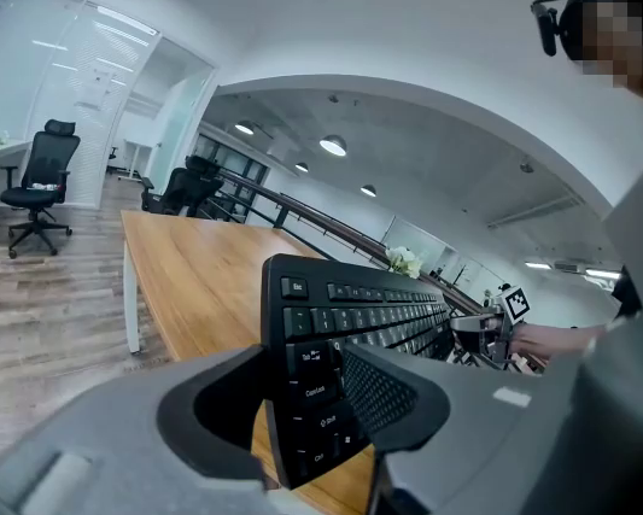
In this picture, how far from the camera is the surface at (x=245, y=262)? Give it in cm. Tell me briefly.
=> The distance between the lens and the surface at (x=245, y=262) is 60.6 cm.
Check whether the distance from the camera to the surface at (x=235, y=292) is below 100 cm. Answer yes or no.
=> Yes
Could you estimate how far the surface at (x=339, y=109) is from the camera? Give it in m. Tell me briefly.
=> Relative to the camera, the surface at (x=339, y=109) sits at a depth of 3.492 m.
